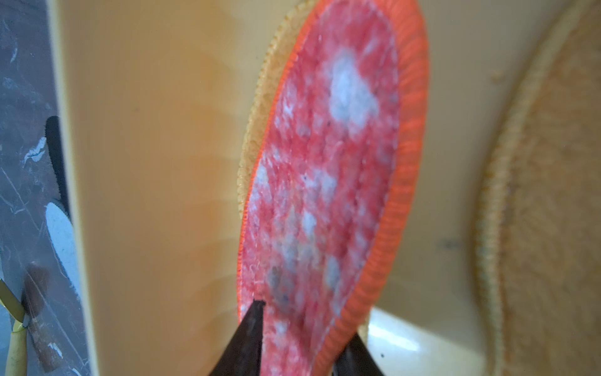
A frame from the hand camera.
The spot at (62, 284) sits 11 inches from the camera.
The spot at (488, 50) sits 3 inches from the camera.
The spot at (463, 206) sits 3 inches from the camera.
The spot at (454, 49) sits 3 inches from the camera.
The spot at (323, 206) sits 3 inches from the camera.
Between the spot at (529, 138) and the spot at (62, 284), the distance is 18 inches.
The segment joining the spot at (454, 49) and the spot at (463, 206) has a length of 2 inches.
